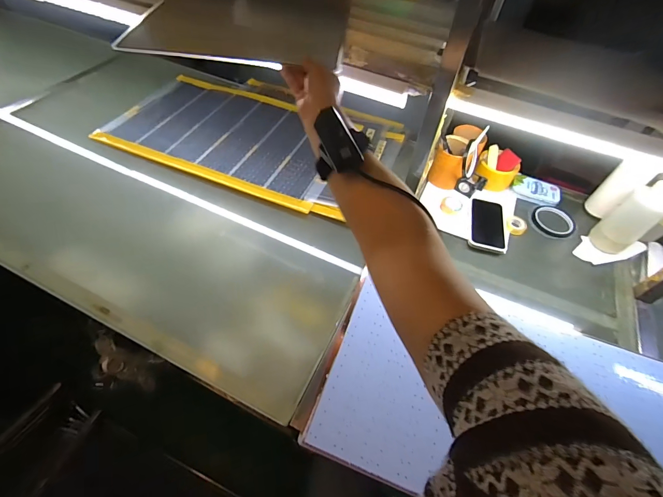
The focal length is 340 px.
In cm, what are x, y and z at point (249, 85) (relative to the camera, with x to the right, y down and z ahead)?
(-26.3, -52.4, 108.2)

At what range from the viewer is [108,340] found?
1.974ft

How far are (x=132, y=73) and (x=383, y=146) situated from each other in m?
0.858

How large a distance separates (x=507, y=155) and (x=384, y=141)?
30.7 cm

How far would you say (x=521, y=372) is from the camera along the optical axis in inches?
8.59

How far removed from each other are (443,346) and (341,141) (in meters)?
0.239

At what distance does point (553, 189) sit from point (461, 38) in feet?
1.728

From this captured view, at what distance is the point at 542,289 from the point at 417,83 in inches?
20.04

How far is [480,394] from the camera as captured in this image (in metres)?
0.226

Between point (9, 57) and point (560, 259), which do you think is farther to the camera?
point (9, 57)

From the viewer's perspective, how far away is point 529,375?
215 millimetres

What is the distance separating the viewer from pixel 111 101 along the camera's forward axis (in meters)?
1.099

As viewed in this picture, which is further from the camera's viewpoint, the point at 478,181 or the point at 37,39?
the point at 37,39

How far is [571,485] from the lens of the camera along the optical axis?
0.167 meters

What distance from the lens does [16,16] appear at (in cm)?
134.6

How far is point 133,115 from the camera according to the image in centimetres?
91.9

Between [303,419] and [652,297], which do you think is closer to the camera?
[303,419]

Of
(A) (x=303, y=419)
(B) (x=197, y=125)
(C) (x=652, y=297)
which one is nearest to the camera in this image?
(A) (x=303, y=419)

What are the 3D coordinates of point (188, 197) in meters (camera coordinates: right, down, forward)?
(-0.438, -0.157, 1.031)

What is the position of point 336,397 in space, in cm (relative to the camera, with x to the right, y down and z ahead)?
(0.8, 23.2, 52.1)

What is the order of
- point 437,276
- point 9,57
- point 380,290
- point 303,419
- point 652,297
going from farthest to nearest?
point 9,57
point 652,297
point 303,419
point 380,290
point 437,276

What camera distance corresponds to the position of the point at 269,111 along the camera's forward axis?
0.962 m

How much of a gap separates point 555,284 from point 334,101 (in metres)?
0.619
